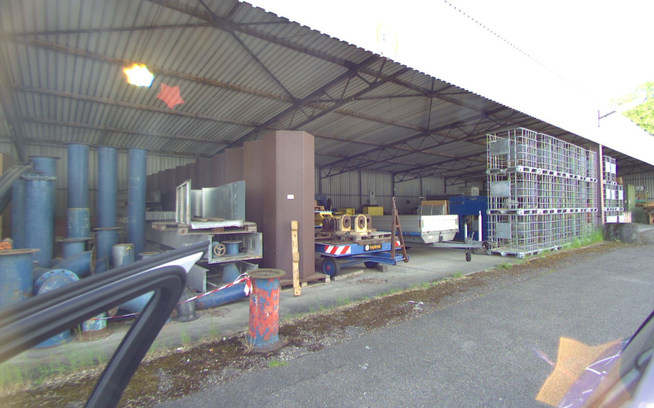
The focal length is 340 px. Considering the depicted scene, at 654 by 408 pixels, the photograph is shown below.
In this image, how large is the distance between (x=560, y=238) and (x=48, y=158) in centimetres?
1528

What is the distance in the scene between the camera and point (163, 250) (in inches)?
285

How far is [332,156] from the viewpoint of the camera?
69.3 feet

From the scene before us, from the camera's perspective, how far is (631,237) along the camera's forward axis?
43.6 feet

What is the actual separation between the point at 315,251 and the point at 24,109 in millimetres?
11111

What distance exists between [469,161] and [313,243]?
23.3 m

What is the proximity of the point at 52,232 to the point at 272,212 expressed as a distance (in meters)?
3.34

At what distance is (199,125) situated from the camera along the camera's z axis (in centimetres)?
1371

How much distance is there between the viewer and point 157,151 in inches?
654

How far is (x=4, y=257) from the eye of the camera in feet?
11.8

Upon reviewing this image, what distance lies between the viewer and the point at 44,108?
10.9 metres

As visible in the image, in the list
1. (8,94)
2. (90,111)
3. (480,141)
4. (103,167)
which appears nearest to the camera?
(103,167)

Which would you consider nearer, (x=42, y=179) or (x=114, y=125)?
(x=42, y=179)

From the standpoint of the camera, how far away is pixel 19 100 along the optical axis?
10253mm

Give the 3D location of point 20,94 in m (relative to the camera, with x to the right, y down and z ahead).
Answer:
(-9.03, -3.11, 9.91)

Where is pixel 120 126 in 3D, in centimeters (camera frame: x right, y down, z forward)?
(-804, -293, 1317)

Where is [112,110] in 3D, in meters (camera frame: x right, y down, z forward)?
(-7.29, -3.08, 11.49)

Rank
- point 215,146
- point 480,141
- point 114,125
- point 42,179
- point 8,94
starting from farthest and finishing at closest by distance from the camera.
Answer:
point 480,141 → point 215,146 → point 114,125 → point 8,94 → point 42,179

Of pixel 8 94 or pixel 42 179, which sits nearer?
pixel 42 179

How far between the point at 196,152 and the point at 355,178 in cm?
1169

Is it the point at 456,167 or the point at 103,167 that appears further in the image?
the point at 456,167

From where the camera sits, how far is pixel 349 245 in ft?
21.4

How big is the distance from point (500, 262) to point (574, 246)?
506 cm
